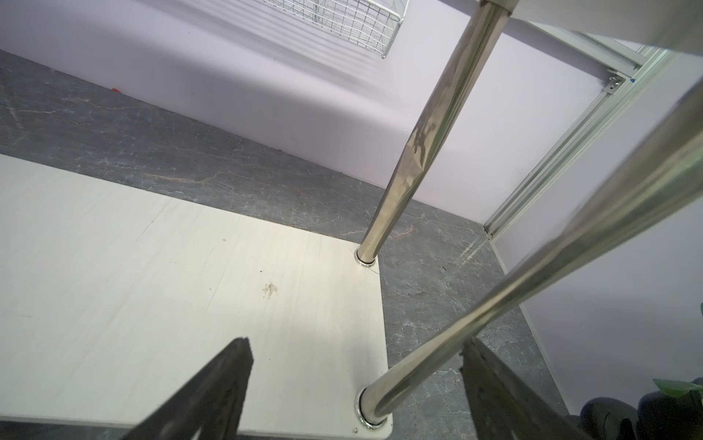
which farther the surface at (292, 393) or the surface at (229, 261): the surface at (229, 261)
camera depth of the surface at (78, 145): 0.384 m
closer to camera (the surface at (407, 330) vs the surface at (466, 300)): the surface at (407, 330)
